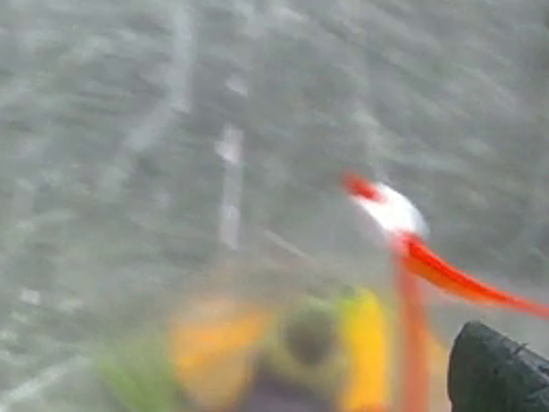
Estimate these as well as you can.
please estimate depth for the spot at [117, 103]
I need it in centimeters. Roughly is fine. 47 centimeters
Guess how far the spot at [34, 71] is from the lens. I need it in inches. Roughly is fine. 18 inches
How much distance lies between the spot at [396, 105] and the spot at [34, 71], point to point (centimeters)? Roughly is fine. 21 centimeters
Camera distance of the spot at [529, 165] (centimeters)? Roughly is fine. 57 centimeters
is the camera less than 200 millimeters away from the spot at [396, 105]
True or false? false
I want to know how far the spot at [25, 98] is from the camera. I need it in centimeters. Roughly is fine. 46 centimeters
